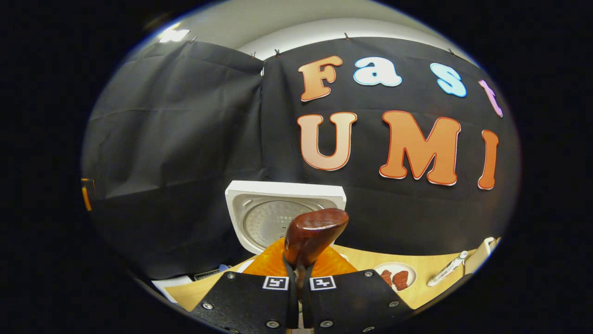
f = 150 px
- The spoon located at x=315, y=230 from the cooker located at x=285, y=217, distance?
- around 0.194 meters
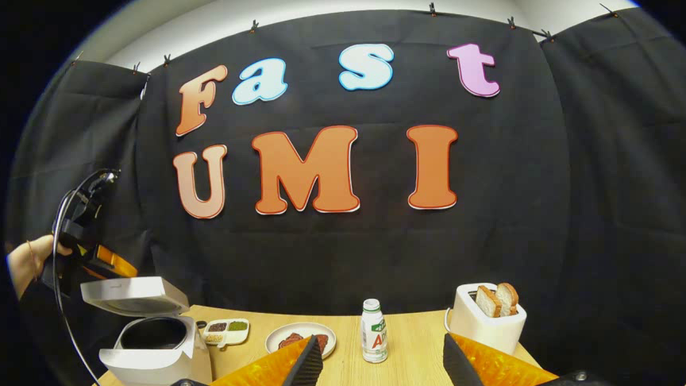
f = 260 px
- The spot at x=500, y=138 from the spot at x=448, y=187, distance?
- around 0.293 meters
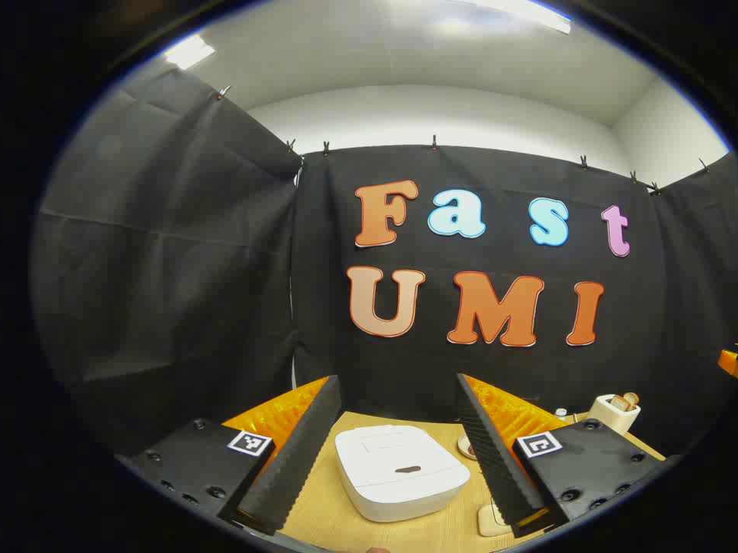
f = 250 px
- The spot at x=536, y=166 from the spot at x=489, y=305, distance?
- around 0.783 meters
